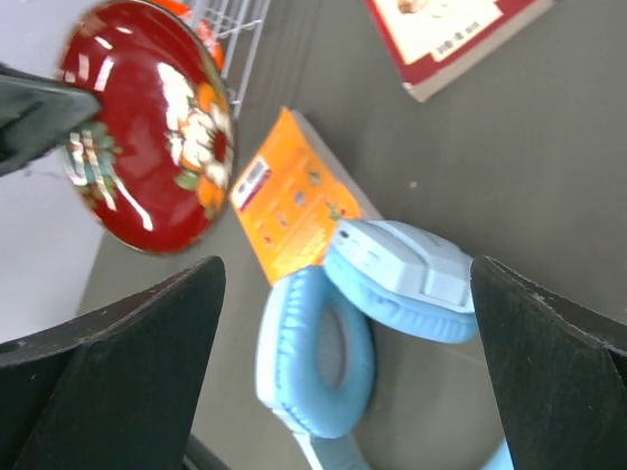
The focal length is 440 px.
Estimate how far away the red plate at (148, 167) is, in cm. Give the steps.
Real size: about 15.2 cm
Edges: (140, 0), (154, 252)
Size in pixels = sqrt((154 - 140)^2 + (252 - 0)^2) = 252 px
Depth = focal length * real size / size in pixels = 440 * 15.2 / 252 = 26.5 cm
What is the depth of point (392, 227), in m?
0.29
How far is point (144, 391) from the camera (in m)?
0.09
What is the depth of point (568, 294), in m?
0.28
